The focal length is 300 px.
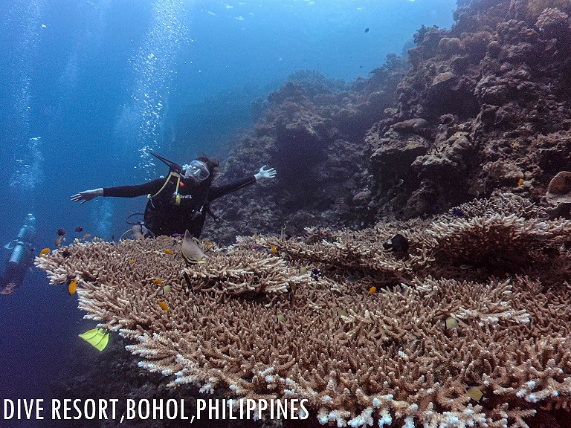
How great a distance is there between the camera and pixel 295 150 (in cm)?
1337

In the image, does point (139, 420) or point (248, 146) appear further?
point (248, 146)

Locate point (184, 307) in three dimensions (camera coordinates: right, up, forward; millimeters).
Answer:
(-903, -848, 2876)

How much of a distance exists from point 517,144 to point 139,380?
9190mm

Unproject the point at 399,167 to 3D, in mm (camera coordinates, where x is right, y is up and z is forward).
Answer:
(3007, 1214, 7695)

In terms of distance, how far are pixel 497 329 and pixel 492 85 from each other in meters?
6.20

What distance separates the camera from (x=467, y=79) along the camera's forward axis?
7840mm

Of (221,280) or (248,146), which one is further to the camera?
(248,146)

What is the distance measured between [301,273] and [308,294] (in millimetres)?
385

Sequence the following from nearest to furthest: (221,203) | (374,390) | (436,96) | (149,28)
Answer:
(374,390) → (436,96) → (221,203) → (149,28)

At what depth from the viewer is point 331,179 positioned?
12563mm

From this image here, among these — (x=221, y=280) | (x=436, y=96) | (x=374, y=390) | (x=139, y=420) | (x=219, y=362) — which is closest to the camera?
(x=374, y=390)

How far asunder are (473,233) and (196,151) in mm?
33855

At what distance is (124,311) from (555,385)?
323 cm

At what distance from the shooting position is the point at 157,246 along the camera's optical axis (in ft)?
17.3

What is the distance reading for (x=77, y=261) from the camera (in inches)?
163

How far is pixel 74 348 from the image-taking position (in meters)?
15.0

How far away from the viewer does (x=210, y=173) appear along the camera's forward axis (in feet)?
23.1

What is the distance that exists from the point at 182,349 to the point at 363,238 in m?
3.59

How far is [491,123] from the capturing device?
6.01 m

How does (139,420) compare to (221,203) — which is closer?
(139,420)

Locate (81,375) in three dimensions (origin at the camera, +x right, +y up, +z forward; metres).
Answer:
(-6.39, -5.13, 10.36)

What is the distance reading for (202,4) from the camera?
5981 cm
